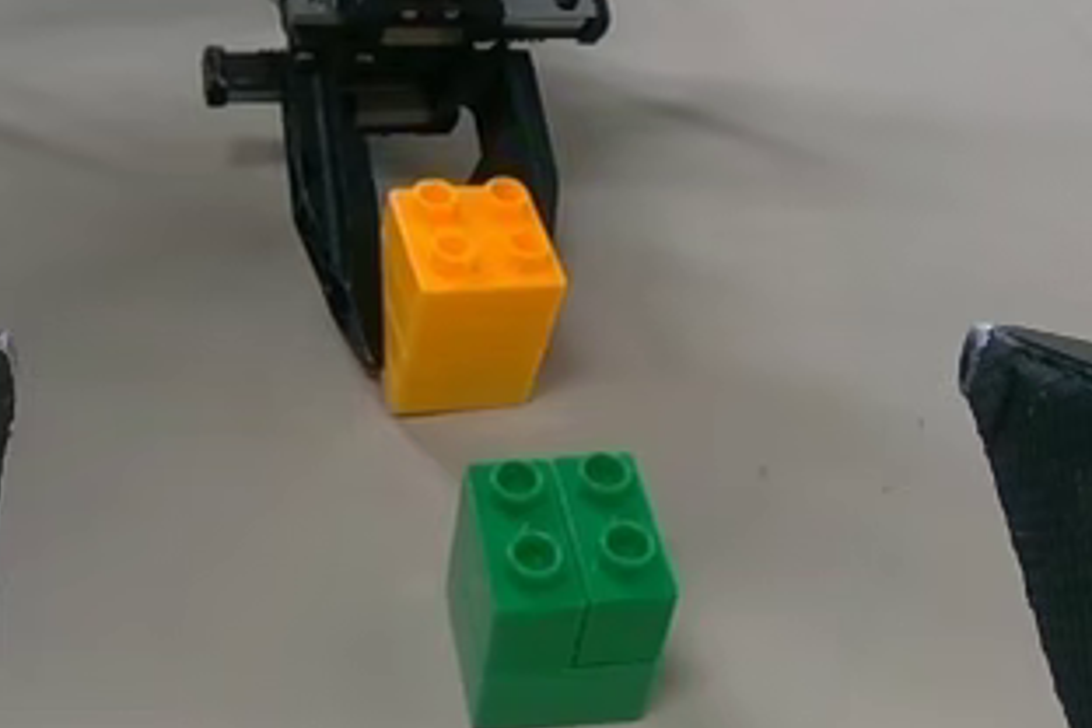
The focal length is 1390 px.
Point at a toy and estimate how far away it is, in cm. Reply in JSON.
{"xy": [561, 568], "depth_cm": 22.2}
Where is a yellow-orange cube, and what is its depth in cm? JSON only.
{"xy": [474, 278], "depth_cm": 27.4}
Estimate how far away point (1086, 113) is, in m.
0.396
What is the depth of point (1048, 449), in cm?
9.0
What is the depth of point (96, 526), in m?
0.270
